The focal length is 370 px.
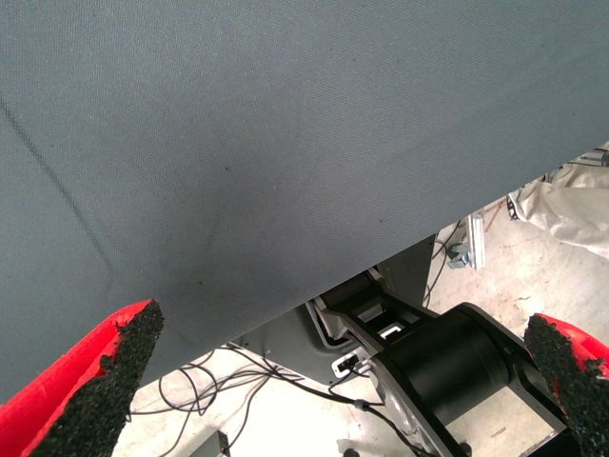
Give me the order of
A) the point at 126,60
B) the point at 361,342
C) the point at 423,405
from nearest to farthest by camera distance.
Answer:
the point at 126,60 < the point at 423,405 < the point at 361,342

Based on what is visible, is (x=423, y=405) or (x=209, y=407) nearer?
(x=423, y=405)

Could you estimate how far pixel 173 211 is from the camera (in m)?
0.178

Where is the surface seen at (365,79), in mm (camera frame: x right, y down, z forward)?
(28, -79, 190)

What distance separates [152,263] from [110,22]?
10.6cm

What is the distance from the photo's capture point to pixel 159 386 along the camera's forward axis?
1.172 meters

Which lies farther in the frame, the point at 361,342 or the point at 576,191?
the point at 576,191

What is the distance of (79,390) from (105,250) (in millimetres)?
122

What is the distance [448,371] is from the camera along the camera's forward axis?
466mm

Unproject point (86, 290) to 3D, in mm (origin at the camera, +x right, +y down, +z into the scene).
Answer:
(-107, 28, 175)

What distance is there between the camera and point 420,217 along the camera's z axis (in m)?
0.225

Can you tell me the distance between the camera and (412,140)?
0.208 m

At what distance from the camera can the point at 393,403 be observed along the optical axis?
0.489 metres

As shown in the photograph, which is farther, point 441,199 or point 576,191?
point 576,191

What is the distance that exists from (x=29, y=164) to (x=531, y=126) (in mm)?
272

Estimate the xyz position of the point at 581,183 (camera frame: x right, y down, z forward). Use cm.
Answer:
(90.2, -16.3, 121.8)

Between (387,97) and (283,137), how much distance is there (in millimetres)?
61

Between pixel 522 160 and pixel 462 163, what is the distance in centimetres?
4.8

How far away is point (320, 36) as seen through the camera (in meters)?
0.176

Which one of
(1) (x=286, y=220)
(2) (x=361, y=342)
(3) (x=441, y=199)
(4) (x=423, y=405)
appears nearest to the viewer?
(1) (x=286, y=220)

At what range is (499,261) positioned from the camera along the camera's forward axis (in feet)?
5.046

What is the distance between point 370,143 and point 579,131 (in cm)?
15.7

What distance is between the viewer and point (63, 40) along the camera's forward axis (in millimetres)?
145
